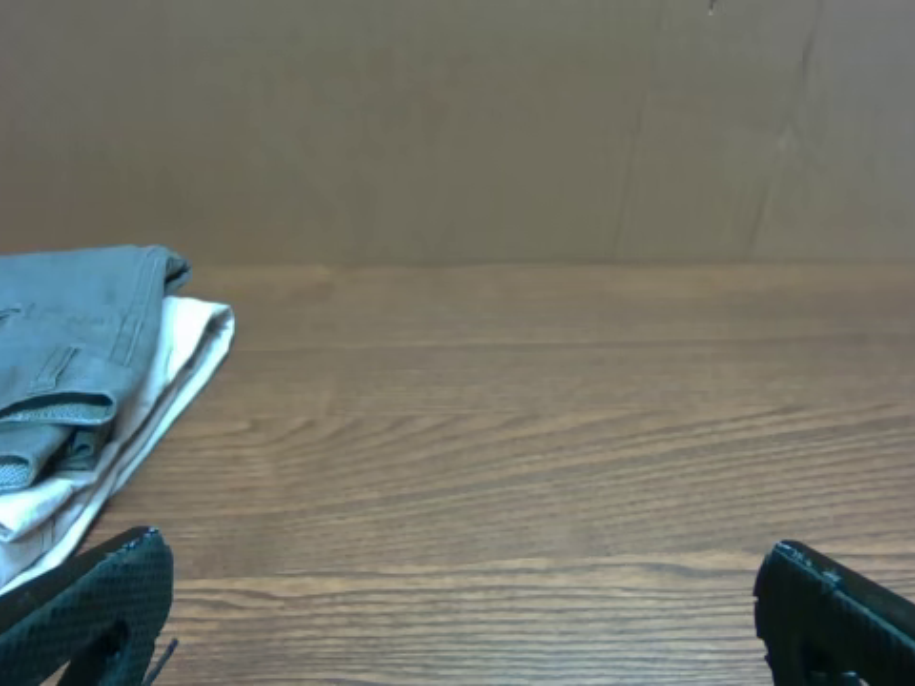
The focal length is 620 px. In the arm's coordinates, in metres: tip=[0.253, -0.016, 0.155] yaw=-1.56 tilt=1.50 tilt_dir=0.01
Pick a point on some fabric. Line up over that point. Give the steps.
Fabric: at (6, 340)
Going straight down, the gripper lands: below the image
Offset right in the image ≈ -0.238 m
Offset up in the image ≈ 0.212 m
Image right, in the arm's axes = (cos(yaw), sin(yaw)) = (cos(-1.56), sin(-1.56)) = (0.011, -1.000)
Image up, in the arm's axes = (-sin(yaw), cos(yaw)) = (1.000, 0.011)
Move = offset right × image right + offset up × image up = -0.238 × (0.011, -1.000) + 0.212 × (1.000, 0.011) = (0.209, 0.240) m
Target = tip + move = (0.253, -0.016) + (0.209, 0.240) = (0.462, 0.224) m
Distance to move = √(0.209² + 0.240²) = 0.318 m
Lined up already (within 0.02 m)? 0.318 ≥ 0.02, so no
